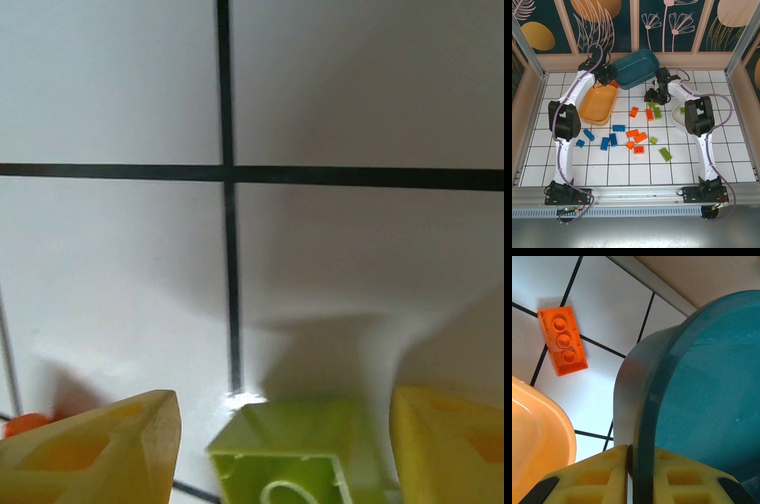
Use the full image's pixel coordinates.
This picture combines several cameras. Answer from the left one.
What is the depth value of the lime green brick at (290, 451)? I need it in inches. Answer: Around 2.9 in
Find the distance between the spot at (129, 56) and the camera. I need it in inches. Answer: Around 4.1 in
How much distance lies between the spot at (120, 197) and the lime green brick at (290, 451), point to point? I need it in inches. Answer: Around 3.1 in
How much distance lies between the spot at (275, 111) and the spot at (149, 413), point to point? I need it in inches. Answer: Around 2.6 in
